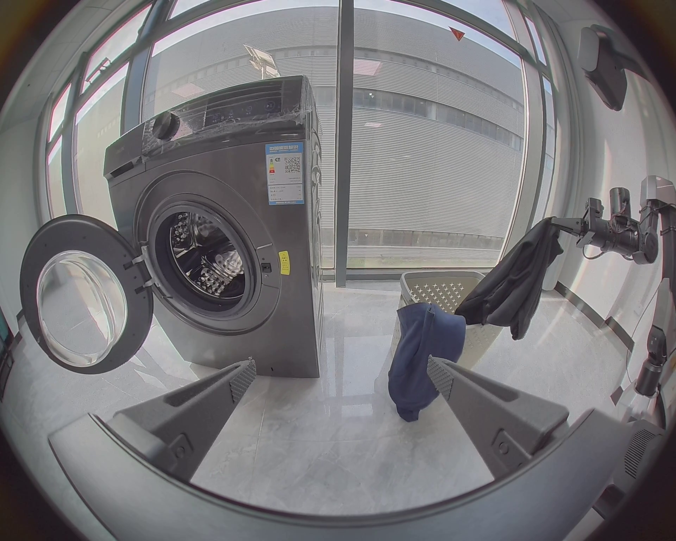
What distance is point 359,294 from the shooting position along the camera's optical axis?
1108mm

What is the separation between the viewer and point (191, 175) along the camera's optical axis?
0.926 feet

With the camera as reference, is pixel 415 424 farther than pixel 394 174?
No

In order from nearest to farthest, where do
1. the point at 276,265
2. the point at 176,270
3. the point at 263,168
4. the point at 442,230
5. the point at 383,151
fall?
the point at 263,168 < the point at 276,265 < the point at 176,270 < the point at 383,151 < the point at 442,230

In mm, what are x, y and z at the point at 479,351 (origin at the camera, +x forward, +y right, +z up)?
(514, 507, -292)

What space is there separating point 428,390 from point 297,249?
1.716 ft

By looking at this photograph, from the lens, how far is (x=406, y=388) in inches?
16.95

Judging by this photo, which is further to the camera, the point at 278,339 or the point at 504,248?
the point at 504,248

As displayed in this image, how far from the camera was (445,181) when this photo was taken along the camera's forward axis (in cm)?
103.2

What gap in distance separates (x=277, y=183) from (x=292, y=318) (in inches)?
12.57

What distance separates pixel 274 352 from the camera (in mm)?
524

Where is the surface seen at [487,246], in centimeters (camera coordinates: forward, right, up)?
(128.2, 128.1, 19.8)

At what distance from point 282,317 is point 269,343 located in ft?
0.405

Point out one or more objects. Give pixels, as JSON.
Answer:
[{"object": "open door", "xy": [85, 291]}]

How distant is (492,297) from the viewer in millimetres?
372

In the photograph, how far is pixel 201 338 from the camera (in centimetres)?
50.5

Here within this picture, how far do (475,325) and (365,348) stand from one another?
1.507ft

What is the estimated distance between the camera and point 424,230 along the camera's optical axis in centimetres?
119.6
